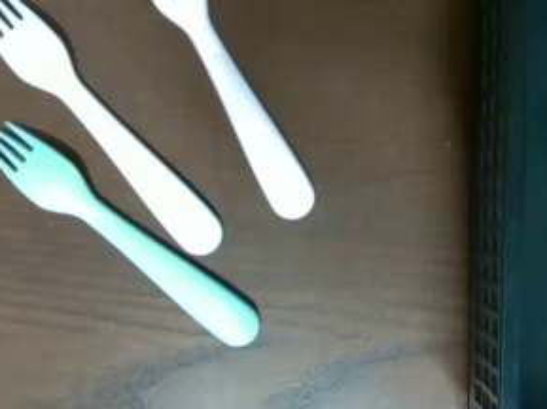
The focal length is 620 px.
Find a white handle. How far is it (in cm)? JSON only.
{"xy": [167, 194], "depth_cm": 29.9}
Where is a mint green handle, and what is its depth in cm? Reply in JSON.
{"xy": [226, 315], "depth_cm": 30.4}
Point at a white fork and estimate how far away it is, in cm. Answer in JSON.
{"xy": [31, 50], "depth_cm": 28.9}
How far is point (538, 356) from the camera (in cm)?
31.2
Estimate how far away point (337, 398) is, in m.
0.314
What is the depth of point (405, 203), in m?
0.306
